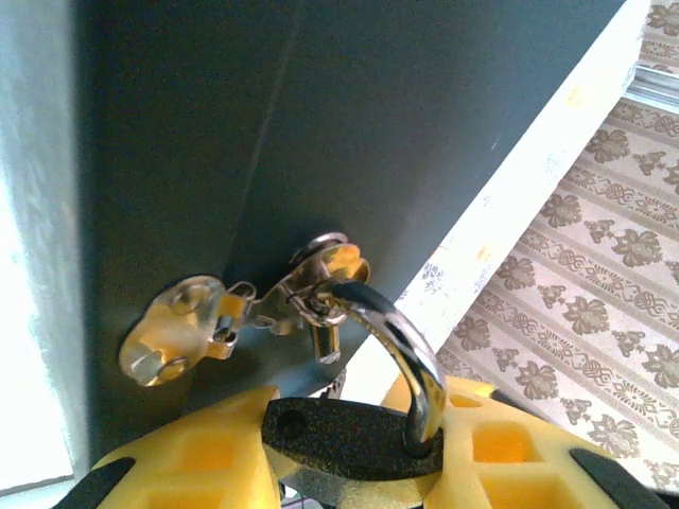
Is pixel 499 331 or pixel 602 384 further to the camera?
pixel 499 331

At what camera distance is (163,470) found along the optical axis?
62 mm

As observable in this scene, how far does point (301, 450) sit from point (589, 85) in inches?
25.89

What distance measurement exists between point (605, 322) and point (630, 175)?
260 millimetres

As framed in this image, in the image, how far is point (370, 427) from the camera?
0.230ft

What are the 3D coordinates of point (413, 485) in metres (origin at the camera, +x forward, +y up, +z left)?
(0.069, -0.039, -0.012)

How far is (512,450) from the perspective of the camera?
0.07 metres

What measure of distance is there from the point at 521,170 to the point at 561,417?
16.70 inches

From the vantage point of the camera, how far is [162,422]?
0.242ft

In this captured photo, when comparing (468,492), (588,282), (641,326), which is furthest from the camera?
(588,282)

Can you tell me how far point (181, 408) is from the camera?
0.07 metres

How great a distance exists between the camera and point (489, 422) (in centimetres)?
7.2

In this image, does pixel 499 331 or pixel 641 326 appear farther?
pixel 499 331

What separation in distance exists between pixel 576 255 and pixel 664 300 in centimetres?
14.3

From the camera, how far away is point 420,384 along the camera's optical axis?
0.206 ft

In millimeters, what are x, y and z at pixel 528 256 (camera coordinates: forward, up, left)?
(764, -2, -344)

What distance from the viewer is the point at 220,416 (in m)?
0.08
